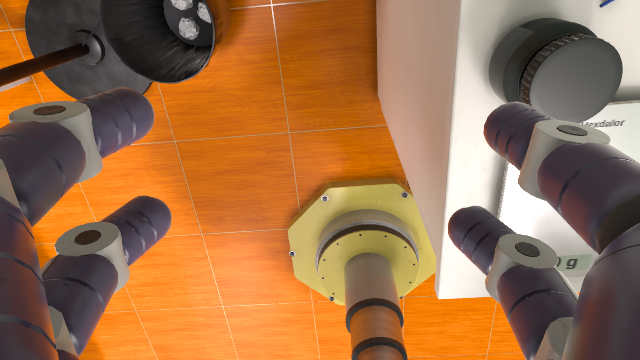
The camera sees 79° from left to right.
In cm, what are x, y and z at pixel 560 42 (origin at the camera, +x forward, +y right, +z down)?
(29.6, 18.3, -10.4)

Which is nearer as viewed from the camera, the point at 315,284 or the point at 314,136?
the point at 314,136

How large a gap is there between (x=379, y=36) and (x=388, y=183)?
0.485 meters

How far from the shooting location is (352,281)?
1.239 metres

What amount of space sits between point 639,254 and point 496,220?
12.1cm

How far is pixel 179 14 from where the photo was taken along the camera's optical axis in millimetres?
1115

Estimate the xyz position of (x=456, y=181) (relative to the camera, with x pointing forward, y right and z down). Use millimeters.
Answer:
(433, 152, 2)

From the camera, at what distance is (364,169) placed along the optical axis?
53.11 inches

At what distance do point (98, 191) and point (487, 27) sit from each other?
1.436 meters

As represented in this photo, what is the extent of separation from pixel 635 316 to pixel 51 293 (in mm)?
172

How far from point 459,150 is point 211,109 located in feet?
3.266

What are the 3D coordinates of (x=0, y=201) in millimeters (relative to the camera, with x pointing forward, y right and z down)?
(96, -79, 5)

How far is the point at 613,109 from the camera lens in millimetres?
372

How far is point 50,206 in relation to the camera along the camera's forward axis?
0.416 feet

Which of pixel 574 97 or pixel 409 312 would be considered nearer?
pixel 574 97

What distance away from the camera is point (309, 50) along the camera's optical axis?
116.0 cm

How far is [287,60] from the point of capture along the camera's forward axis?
1.175m

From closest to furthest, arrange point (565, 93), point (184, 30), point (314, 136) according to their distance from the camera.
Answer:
1. point (565, 93)
2. point (184, 30)
3. point (314, 136)

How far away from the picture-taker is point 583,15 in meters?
0.349

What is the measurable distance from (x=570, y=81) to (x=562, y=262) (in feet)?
0.836

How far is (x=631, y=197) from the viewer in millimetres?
111

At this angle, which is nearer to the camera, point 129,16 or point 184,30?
point 129,16

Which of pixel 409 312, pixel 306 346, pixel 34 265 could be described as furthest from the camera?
pixel 306 346
